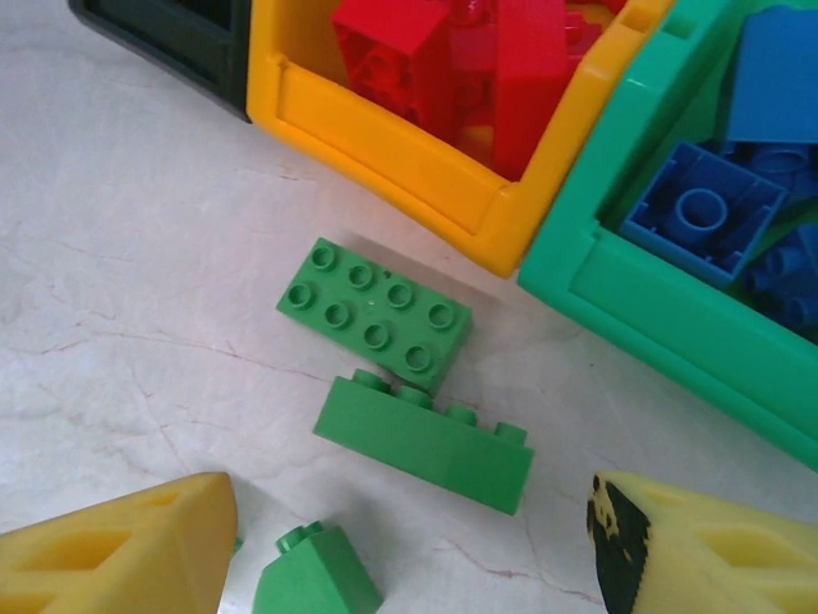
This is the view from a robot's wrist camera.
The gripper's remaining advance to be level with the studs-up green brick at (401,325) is 8 cm.
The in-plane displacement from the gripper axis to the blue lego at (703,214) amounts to 9 cm right and 3 cm up.
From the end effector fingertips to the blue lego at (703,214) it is 12 cm.
